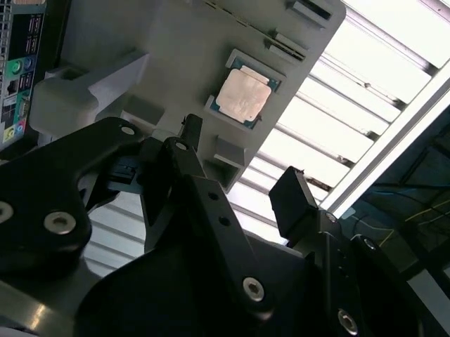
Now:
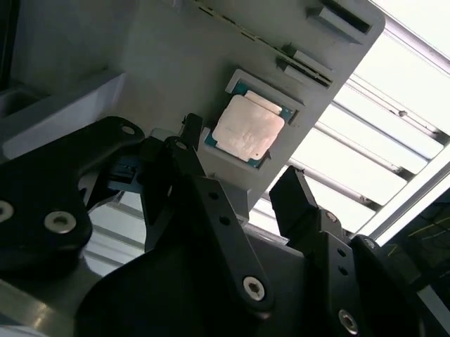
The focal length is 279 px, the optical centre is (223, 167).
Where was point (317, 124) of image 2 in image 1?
[297, 93]
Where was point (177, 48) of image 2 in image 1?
[188, 33]
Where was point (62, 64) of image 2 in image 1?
[101, 47]
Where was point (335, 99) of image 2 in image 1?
[311, 72]
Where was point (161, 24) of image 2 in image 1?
[176, 15]
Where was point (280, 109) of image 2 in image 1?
[268, 80]
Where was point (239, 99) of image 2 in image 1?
[236, 72]
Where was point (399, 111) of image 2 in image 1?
[365, 83]
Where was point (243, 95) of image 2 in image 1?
[239, 69]
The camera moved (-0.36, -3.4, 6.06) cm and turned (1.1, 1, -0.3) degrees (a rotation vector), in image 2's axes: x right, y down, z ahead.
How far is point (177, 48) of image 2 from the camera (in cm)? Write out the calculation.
Same point in image 1: (188, 33)
Lens distortion: small
With the camera's turn undone = (188, 33) rotated by (-1.1, -1, 0.3) degrees = (184, 39)
Parallax in y = 39 - 48 = -9 px, too small to triangulate
Estimated depth: about 18.8 cm
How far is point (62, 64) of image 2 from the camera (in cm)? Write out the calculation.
Same point in image 1: (101, 47)
Lens distortion: small
With the camera's turn undone = (101, 47) rotated by (-1.1, -1, 0.3) degrees = (97, 52)
Parallax in x = 97 - 62 = 35 px
Pixels from centre = 97 - 223 = -126 px
Depth = (focal length * move right - pixels from centre * move ahead) / parallax = (279 * (-0.36) - (-126) * 6.06) / 35 = (-100.44 - (-763.56)) / 35 = 663.12 / 35 = 18.9 cm
